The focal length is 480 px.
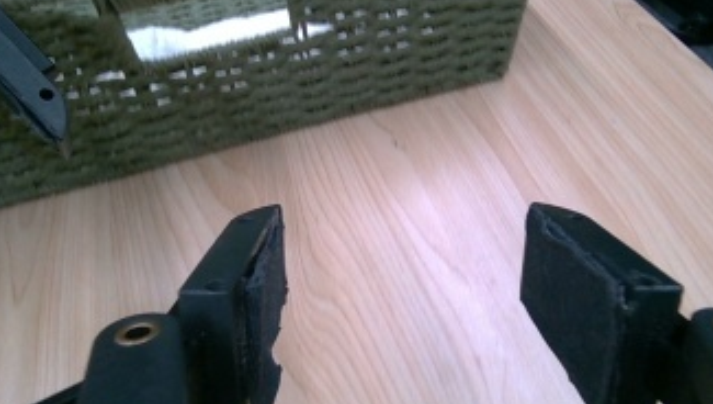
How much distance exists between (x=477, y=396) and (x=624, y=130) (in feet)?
0.679

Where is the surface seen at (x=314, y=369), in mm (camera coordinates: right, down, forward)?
(-20, 81, 230)

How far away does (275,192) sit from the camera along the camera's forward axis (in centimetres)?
29.1

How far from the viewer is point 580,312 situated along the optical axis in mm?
78

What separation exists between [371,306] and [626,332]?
18.7cm

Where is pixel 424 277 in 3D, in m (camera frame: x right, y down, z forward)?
(0.037, 0.041, 0.257)

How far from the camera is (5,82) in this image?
189mm

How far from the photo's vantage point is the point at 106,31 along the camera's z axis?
9.06 inches

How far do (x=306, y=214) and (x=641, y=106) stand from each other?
243 millimetres

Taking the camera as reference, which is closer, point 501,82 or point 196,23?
point 501,82

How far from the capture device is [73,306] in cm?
25.2

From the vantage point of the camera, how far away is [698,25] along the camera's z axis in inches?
52.24

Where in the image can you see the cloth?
(207, 36)

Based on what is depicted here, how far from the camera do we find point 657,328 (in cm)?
6.7

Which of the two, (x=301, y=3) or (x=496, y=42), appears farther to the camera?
(x=496, y=42)

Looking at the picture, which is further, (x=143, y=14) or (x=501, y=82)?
(x=143, y=14)

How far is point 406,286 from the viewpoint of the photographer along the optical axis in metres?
0.254
